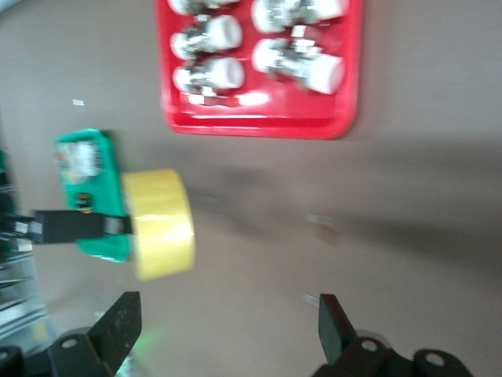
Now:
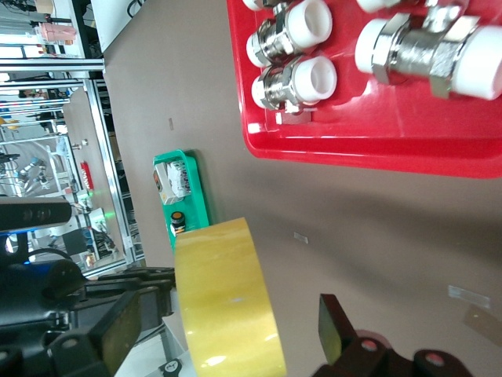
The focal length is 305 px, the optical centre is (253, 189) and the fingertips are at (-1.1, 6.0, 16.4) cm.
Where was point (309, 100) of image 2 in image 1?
[223, 88]
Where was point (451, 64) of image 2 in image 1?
[307, 71]
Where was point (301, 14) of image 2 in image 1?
[219, 25]
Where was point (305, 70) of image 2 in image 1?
[222, 65]
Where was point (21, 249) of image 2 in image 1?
out of view
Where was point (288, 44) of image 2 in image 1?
[210, 45]
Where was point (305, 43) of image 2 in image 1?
[222, 46]
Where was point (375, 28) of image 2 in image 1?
[269, 44]
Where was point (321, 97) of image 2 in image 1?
[233, 87]
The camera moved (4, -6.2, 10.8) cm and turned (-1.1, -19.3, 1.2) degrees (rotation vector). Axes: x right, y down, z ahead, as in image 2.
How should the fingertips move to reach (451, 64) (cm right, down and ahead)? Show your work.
In image 1: (307, 71)
Lens distortion: small, but there's too little parallax to triangulate reliably
Estimated depth: about 18.9 cm
Right of the camera: about 12.5 cm
Down from the camera: about -7.9 cm
Offset = (right, down, depth) - fingertips = (12.5, -7.9, 18.9) - (-1.1, 6.0, 16.4) = (13.6, -13.9, 2.5) cm
If I closed now, would that point be between the fingertips? no
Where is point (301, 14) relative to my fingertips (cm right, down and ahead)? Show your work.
In image 1: (219, 25)
Lens distortion: small, but there's too little parallax to triangulate reliably
Estimated depth: about 28.1 cm
Right of the camera: about 4.5 cm
Down from the camera: about -16.3 cm
Offset = (right, down, depth) - fingertips = (4.5, -16.3, 28.1) - (-1.1, 6.0, 16.4) = (5.6, -22.3, 11.7) cm
If I closed now, would that point be between the fingertips? no
